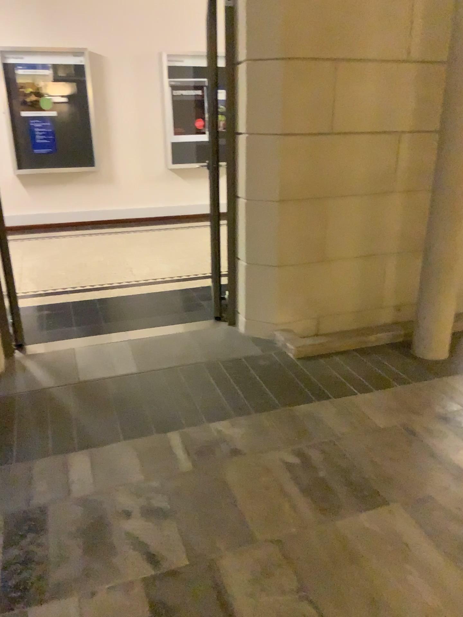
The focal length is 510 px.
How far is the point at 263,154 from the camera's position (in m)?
3.06

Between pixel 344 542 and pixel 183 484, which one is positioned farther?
pixel 183 484

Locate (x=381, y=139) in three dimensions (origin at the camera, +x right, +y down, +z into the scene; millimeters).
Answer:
(945, -1018, 3209)

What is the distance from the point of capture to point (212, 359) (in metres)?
3.14

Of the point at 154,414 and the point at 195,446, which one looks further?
the point at 154,414

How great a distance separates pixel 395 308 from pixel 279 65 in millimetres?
1840

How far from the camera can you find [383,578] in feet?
5.50

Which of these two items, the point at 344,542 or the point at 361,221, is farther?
the point at 361,221

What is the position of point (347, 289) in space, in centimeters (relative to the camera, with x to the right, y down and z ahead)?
(80, -9, 350)

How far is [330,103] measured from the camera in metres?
3.01

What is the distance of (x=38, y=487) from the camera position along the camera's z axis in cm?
207

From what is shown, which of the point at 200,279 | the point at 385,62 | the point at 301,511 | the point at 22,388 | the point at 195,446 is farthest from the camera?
the point at 200,279

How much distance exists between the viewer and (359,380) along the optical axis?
2912mm

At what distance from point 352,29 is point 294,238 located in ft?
4.06

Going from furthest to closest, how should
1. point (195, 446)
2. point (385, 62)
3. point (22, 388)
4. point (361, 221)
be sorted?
point (361, 221) > point (385, 62) > point (22, 388) > point (195, 446)

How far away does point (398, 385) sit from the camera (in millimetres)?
2859

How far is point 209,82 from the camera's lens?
322cm

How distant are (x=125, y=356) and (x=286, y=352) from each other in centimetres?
101

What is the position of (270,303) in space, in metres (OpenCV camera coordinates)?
(0.26, 0.01, 3.35)

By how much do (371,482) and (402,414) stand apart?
58cm

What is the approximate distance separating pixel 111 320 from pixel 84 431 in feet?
4.67

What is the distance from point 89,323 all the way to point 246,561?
2.36 m

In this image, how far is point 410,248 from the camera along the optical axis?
3.56 metres
